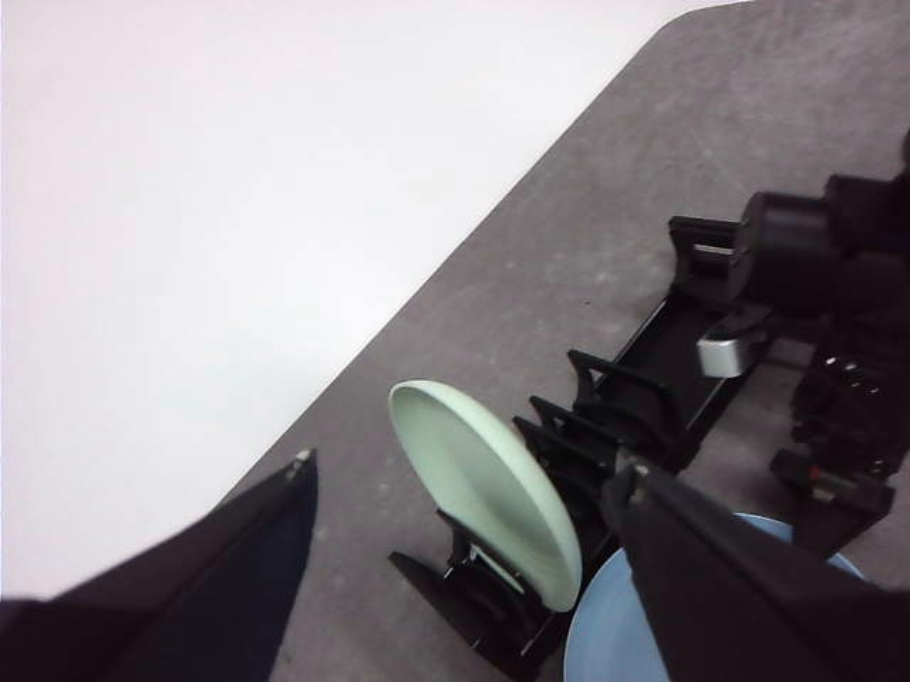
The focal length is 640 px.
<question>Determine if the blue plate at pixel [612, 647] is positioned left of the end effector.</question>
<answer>No</answer>
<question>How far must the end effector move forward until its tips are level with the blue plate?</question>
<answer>I'd say 0.240 metres.</answer>
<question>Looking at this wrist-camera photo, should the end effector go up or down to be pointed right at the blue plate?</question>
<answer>Shift down, then it points at the blue plate.</answer>
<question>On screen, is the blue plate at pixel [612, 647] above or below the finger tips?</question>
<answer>In the photo, the blue plate at pixel [612, 647] is below the finger tips.</answer>
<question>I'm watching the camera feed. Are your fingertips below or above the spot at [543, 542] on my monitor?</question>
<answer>The fingertips appear above the spot at [543, 542] in the photo.</answer>
